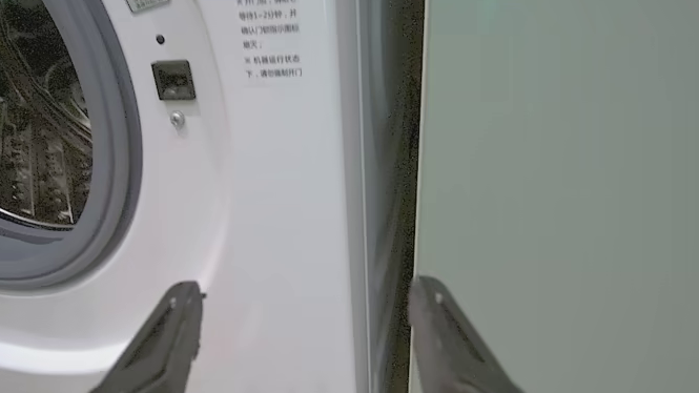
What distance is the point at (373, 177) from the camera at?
30.1cm.
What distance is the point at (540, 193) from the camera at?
27.5cm.
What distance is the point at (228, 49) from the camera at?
25.0cm.
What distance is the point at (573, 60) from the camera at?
23.9cm.
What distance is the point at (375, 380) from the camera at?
39.9cm.
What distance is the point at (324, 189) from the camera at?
28.4cm.
